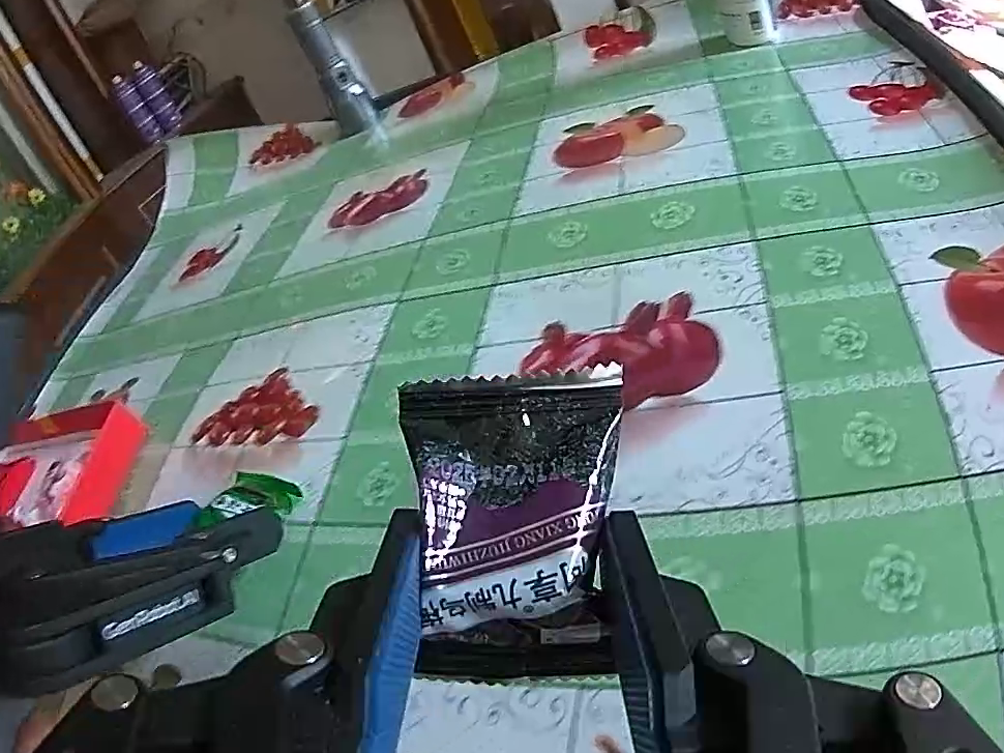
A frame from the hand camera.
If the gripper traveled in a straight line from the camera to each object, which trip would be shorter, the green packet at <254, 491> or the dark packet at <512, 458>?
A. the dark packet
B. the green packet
A
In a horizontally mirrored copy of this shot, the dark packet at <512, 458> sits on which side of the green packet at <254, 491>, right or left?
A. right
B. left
B
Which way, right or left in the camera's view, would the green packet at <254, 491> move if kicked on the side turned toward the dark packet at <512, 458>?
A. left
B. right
A
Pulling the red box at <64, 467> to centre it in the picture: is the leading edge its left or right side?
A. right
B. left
A
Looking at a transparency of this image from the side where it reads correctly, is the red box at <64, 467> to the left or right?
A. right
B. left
B
